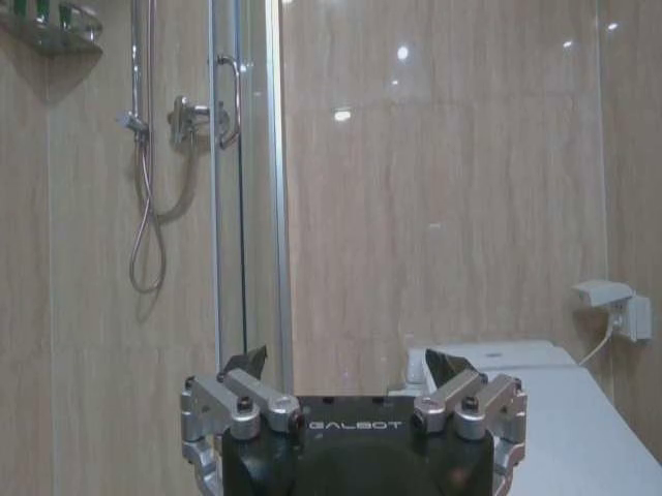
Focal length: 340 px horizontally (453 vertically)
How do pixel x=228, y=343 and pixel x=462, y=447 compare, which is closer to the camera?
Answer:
Pixel x=462, y=447 is closer to the camera.
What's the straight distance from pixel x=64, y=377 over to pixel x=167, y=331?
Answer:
Somewhere around 14.5 inches.
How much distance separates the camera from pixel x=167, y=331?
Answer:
43.7 inches, roughly.
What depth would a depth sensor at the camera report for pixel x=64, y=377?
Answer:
Maybe 44.0 inches.
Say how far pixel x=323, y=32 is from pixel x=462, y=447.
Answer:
They're about 48.8 inches apart.
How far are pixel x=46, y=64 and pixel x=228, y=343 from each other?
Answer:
It's about 44.5 inches.
